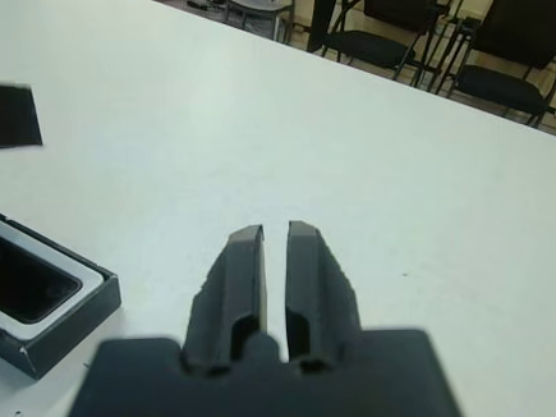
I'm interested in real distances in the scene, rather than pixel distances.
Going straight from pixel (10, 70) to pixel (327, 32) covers 2.08 meters.
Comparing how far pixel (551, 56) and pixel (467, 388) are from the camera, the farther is pixel (551, 56).
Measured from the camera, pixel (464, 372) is 0.19 meters away.
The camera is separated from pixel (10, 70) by 0.39 meters.
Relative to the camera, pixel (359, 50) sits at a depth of 2.08 meters.
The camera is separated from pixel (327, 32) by 2.22 meters.
